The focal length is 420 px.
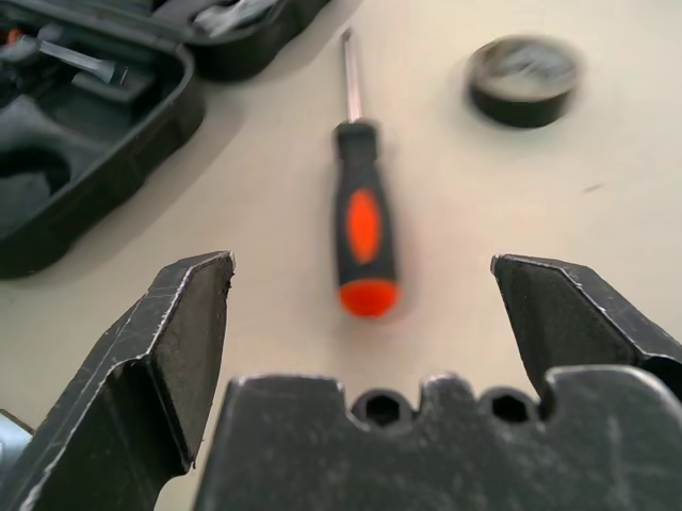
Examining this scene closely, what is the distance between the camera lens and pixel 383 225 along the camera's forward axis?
0.161 meters

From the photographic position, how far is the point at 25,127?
204 millimetres

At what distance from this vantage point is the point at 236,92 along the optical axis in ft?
0.788

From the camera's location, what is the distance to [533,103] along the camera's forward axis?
200mm

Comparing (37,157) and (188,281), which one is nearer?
(188,281)

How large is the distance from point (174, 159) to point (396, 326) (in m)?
0.142

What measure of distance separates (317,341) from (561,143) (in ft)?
0.483

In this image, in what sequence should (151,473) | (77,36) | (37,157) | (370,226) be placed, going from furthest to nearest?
1. (77,36)
2. (37,157)
3. (370,226)
4. (151,473)

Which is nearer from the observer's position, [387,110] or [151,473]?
[151,473]

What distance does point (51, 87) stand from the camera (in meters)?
0.242

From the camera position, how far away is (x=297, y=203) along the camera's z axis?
197mm

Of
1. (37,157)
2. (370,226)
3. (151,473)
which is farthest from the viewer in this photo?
(37,157)

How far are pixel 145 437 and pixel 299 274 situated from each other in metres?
0.119

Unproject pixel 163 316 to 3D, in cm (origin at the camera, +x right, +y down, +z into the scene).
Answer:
(-2.7, 1.0, 6.5)

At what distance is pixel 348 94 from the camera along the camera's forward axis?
0.750 ft

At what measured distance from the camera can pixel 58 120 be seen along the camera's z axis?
0.228 meters

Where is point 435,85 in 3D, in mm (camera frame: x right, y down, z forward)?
(53, -90, 229)

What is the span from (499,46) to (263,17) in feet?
0.427

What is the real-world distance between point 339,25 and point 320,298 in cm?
18.6

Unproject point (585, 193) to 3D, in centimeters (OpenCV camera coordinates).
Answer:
(10.8, -2.5, 18.3)

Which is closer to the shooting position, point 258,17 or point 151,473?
point 151,473

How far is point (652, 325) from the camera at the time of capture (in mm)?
64

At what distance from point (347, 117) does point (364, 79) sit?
30mm
